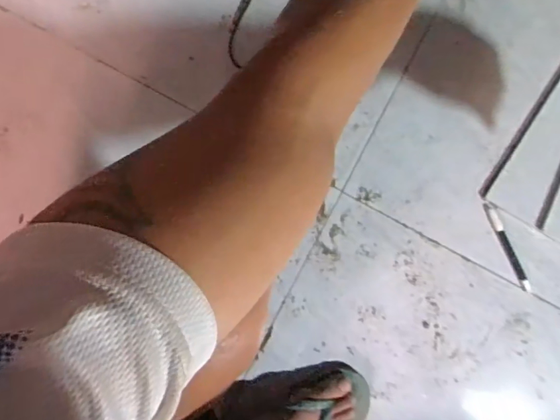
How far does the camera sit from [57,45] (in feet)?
1.940

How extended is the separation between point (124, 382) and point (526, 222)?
68.5 cm

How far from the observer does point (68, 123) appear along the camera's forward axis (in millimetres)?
605

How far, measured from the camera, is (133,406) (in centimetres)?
13.1

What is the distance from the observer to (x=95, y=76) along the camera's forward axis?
61.0 centimetres

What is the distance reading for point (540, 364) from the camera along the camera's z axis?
2.243 feet

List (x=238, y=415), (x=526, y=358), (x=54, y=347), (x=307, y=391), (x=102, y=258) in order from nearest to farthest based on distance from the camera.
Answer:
1. (x=54, y=347)
2. (x=102, y=258)
3. (x=238, y=415)
4. (x=307, y=391)
5. (x=526, y=358)

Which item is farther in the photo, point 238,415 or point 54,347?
point 238,415

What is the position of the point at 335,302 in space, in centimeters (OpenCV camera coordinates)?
(7.7, 13.5, 65.6)

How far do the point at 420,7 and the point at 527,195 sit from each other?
315 millimetres

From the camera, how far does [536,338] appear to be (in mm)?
672

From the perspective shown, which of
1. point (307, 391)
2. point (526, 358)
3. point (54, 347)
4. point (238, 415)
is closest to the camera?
point (54, 347)

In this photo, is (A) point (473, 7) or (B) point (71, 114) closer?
(B) point (71, 114)

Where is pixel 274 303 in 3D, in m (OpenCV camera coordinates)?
(-0.011, 0.136, 0.642)

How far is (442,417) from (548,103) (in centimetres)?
48.4

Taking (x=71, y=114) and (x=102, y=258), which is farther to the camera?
(x=71, y=114)

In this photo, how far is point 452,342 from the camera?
67.2 cm

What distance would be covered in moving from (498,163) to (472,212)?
3.36 inches

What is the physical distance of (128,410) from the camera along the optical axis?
131 millimetres

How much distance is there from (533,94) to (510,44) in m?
0.082

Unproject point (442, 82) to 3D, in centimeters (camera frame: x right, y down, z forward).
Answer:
(23.3, -18.7, 66.2)

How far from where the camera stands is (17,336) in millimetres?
113

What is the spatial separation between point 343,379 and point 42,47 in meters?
0.640
